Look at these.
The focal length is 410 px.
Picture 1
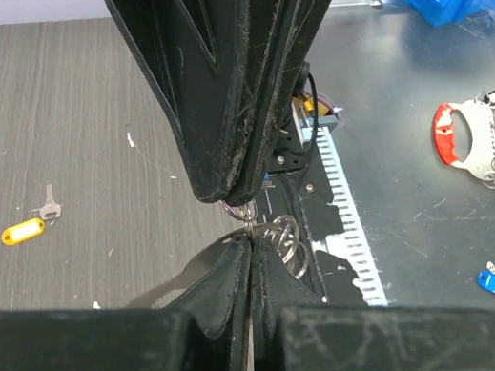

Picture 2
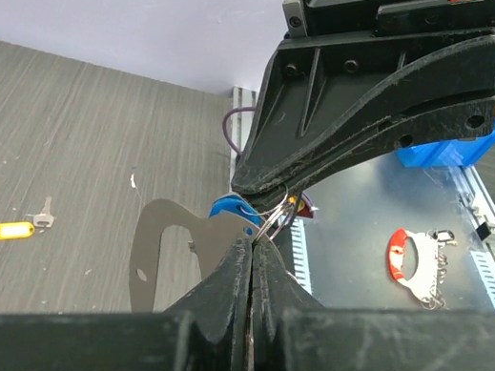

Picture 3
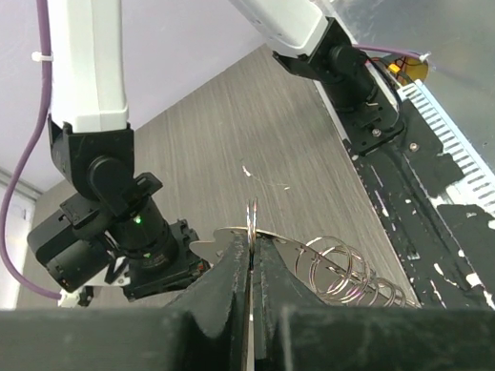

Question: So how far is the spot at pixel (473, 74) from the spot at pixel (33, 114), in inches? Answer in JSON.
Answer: {"answer_in": 32.0}

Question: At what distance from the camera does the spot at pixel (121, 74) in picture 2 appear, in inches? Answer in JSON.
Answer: {"answer_in": 32.1}

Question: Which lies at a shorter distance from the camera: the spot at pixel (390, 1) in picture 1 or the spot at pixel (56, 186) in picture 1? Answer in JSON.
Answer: {"answer": "spot at pixel (56, 186) in picture 1"}

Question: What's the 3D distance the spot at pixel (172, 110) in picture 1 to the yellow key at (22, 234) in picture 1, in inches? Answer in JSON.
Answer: {"answer_in": 17.6}

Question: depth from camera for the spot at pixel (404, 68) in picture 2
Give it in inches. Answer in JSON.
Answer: {"answer_in": 6.6}

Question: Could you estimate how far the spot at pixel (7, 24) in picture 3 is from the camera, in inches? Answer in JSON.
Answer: {"answer_in": 28.9}

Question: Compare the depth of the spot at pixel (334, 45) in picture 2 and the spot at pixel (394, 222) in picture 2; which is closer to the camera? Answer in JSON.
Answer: {"answer": "spot at pixel (334, 45) in picture 2"}

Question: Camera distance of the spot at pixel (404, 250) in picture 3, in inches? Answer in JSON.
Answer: {"answer_in": 17.5}

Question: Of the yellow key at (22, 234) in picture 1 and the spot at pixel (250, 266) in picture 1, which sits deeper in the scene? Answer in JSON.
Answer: {"answer": "yellow key at (22, 234) in picture 1"}

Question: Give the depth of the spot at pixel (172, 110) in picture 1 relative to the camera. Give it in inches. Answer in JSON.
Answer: {"answer_in": 4.9}

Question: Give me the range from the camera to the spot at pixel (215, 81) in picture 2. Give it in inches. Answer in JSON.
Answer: {"answer_in": 34.0}

